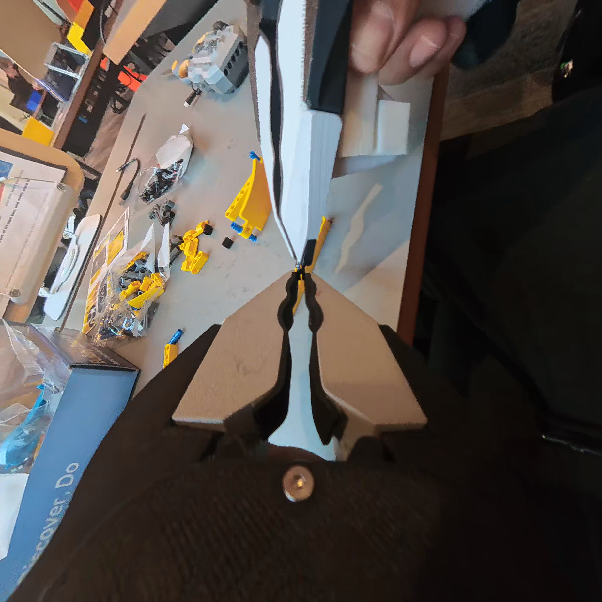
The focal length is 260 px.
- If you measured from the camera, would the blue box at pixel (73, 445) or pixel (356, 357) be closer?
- pixel (356, 357)
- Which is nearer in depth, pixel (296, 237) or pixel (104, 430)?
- pixel (296, 237)
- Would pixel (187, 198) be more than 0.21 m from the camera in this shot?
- yes
